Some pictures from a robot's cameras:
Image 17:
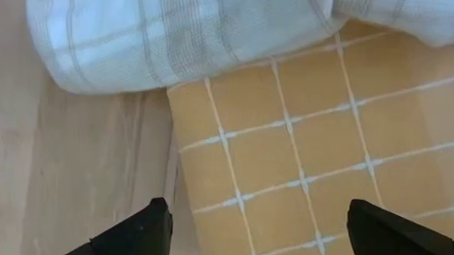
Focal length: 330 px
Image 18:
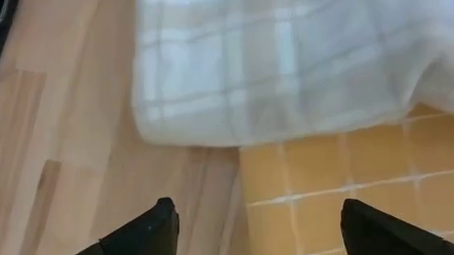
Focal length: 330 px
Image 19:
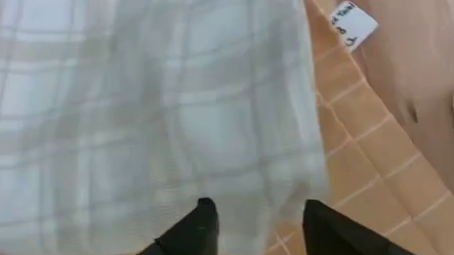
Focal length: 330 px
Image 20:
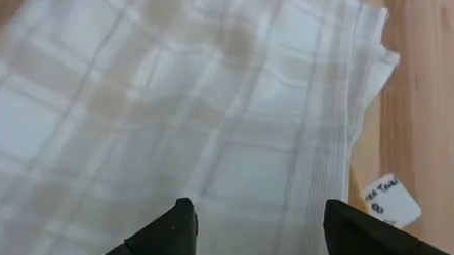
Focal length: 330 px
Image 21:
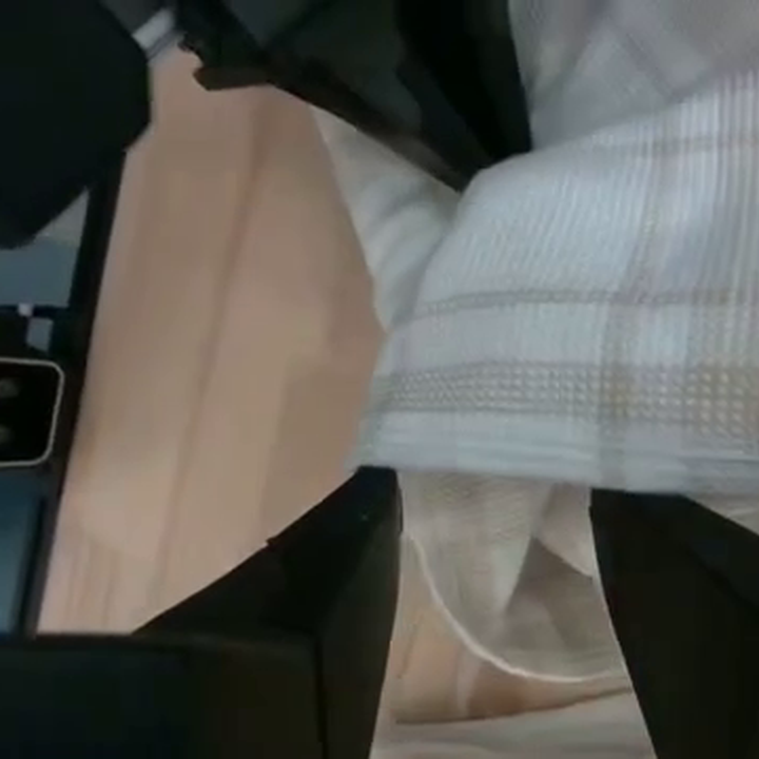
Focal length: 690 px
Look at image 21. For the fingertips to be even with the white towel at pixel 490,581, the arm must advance 3cm.
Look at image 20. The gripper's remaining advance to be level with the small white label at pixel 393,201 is 11cm.
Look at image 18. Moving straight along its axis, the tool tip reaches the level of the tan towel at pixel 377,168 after 7cm.
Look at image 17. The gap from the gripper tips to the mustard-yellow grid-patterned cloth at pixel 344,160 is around 8cm.
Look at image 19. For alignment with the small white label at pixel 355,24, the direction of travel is right.
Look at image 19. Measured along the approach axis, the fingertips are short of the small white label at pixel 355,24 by 20cm.
